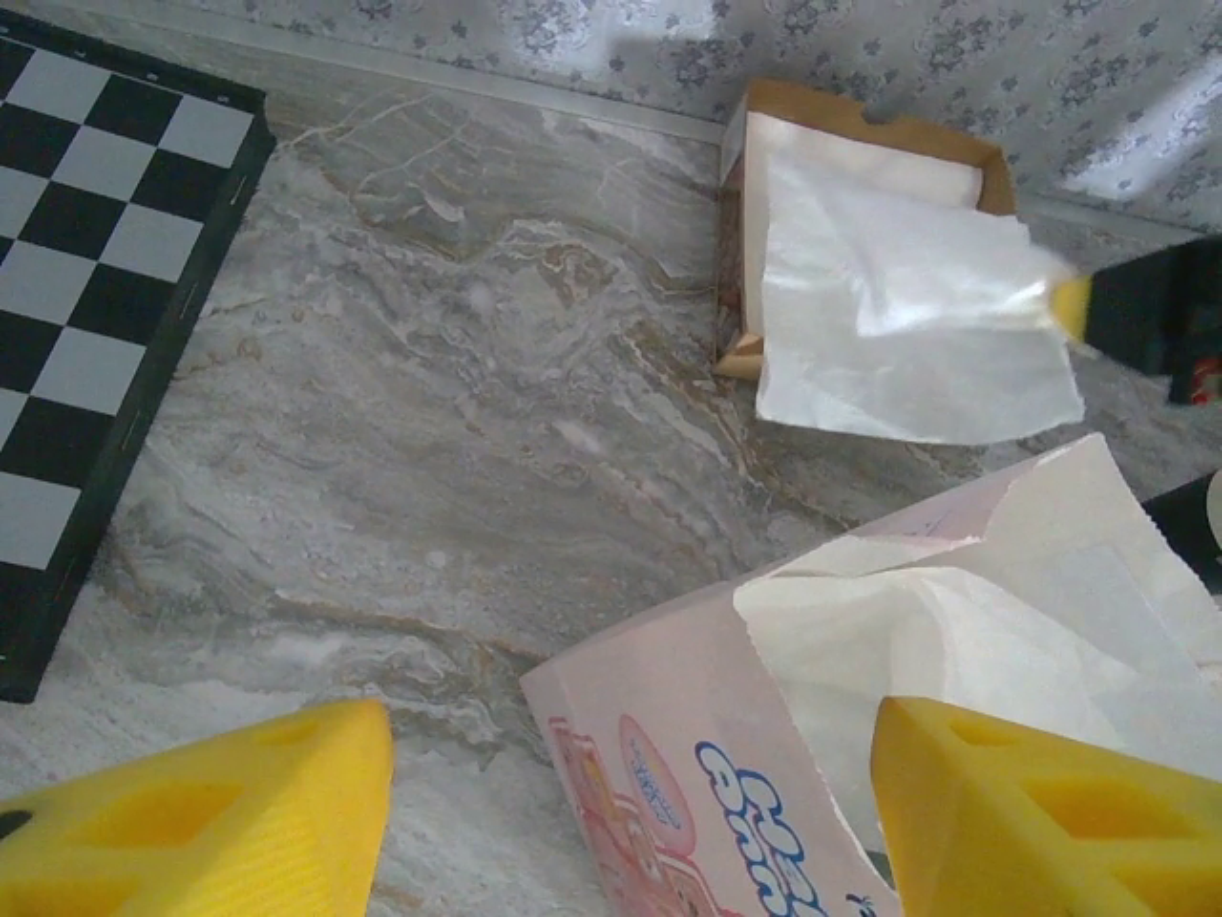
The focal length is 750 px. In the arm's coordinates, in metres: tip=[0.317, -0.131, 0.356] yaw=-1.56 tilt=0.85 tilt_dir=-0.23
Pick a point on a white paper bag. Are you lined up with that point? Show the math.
White paper bag: pixel (711, 770)
Spot straight below the gripper: (464, 750)
Gap right in the picture: about 0.049 m
Gap up in the picture: about -0.006 m
Picture right, in the arm's axes = (cos(yaw), sin(yaw)) = (cos(-1.56), sin(-1.56)) = (0.011, -1.000)
Picture up, in the arm's axes = (-sin(yaw), cos(yaw)) = (1.000, 0.011)
Move = gap right * picture right + gap up * picture up = 0.049 * (0.011, -1.000) + (-0.006) * (1.000, 0.011) = (-0.005, -0.049) m
New position = tip + move = (0.317, -0.131) + (-0.005, -0.049) = (0.312, -0.180) m
Length of the move = sqrt((-0.005)^2 + (-0.049)^2) = 0.049 m
Lined up (within 0.02 m)? 0.049 >= 0.02, so no
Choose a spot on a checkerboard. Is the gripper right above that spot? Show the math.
Checkerboard: pixel (96, 287)
Spot straight below the gripper: (464, 750)
Gap right in the picture: about -0.212 m
Gap up in the picture: about 0.223 m
Picture right, in the arm's axes = (cos(yaw), sin(yaw)) = (cos(-1.56), sin(-1.56)) = (0.011, -1.000)
Picture up, in the arm's axes = (-sin(yaw), cos(yaw)) = (1.000, 0.011)
Move = gap right * picture right + gap up * picture up = -0.212 * (0.011, -1.000) + 0.223 * (1.000, 0.011) = (0.221, 0.214) m
New position = tip + move = (0.317, -0.131) + (0.221, 0.214) = (0.538, 0.083) m
Length of the move = sqrt(0.221^2 + 0.214^2) = 0.308 m
Lined up (within 0.02 m)? 0.308 >= 0.02, so no
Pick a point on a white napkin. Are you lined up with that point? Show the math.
White napkin: pixel (896, 304)
Spot straight below the gripper: (464, 750)
Gap right in the picture: about 0.198 m
Gap up in the picture: about 0.220 m
Picture right, in the arm's axes = (cos(yaw), sin(yaw)) = (cos(-1.56), sin(-1.56)) = (0.011, -1.000)
Picture up, in the arm's axes = (-sin(yaw), cos(yaw)) = (1.000, 0.011)
Move = gap right * picture right + gap up * picture up = 0.198 * (0.011, -1.000) + 0.220 * (1.000, 0.011) = (0.222, -0.196) m
New position = tip + move = (0.317, -0.131) + (0.222, -0.196) = (0.539, -0.327) m
Length of the move = sqrt(0.222^2 + (-0.196)^2) = 0.296 m
Lined up (within 0.02 m)? 0.296 >= 0.02, so no
